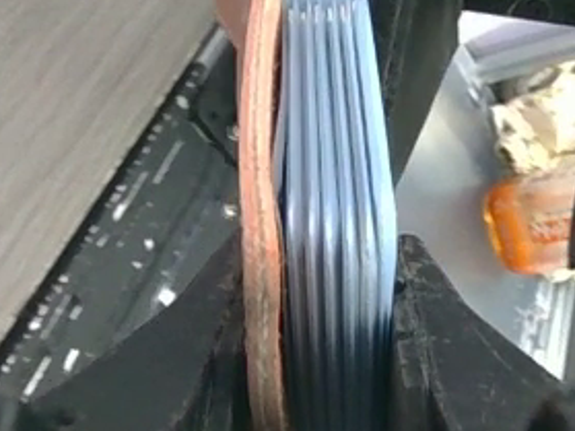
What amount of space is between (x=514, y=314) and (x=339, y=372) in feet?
2.81

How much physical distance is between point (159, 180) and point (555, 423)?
53.6 cm

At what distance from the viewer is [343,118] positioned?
110mm

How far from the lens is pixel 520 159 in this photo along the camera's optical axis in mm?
956

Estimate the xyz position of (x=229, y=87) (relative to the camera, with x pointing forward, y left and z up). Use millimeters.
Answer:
(621, 40, 90)

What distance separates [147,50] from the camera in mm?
571

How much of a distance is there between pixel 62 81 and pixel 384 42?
377 mm

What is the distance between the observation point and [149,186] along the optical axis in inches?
21.86

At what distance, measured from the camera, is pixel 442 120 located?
2.886 ft

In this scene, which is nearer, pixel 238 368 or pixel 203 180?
pixel 238 368

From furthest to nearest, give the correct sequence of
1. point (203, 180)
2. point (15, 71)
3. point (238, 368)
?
point (203, 180) → point (15, 71) → point (238, 368)

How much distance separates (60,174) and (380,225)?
0.42 m

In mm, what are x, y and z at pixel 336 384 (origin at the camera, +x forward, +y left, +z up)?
(110, -6, -20)

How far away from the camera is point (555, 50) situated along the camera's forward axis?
917 millimetres

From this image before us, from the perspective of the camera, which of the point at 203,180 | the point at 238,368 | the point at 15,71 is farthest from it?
the point at 203,180

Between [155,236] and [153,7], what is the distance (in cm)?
15.2

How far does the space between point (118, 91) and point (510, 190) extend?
493 mm

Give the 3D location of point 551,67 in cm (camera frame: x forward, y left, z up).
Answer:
(95.5, -29.0, 16.3)

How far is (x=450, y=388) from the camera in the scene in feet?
0.26

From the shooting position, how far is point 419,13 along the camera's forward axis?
173 millimetres

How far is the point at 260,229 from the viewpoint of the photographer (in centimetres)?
10.6

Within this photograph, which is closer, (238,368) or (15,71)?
(238,368)
